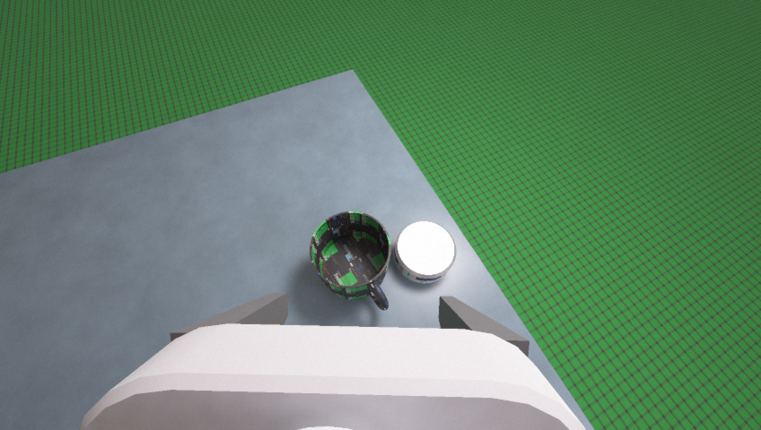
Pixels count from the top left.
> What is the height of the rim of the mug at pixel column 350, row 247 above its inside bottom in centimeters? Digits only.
7.2
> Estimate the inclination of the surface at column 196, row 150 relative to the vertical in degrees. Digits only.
90
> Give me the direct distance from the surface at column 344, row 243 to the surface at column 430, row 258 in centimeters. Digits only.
12.6
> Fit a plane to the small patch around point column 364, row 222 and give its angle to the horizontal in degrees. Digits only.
89
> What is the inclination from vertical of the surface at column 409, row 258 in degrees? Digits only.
90
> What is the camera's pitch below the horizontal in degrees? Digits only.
63
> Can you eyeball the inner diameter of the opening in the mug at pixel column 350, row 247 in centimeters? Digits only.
9.2
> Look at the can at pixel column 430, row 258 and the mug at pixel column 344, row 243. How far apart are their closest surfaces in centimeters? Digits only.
1.0
